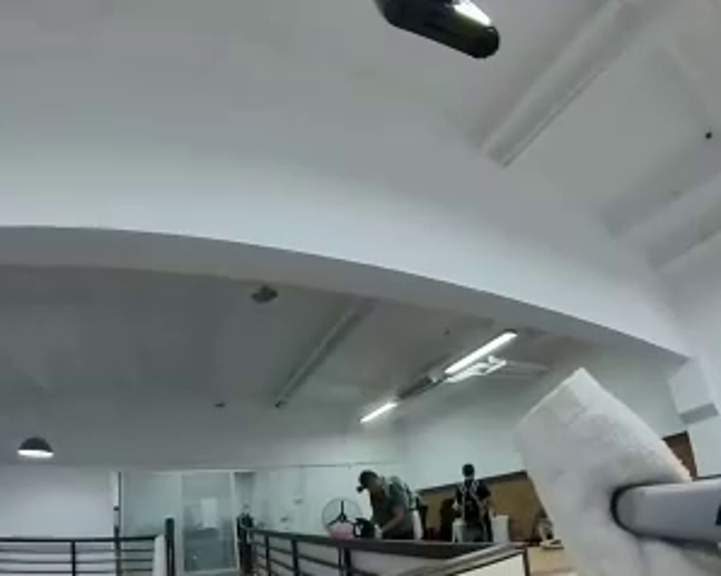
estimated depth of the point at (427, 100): 271 centimeters
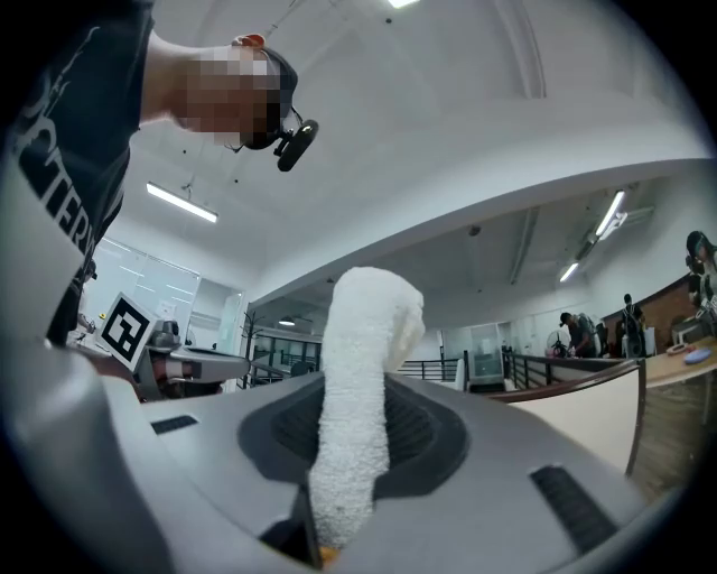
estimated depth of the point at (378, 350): 10 centimeters
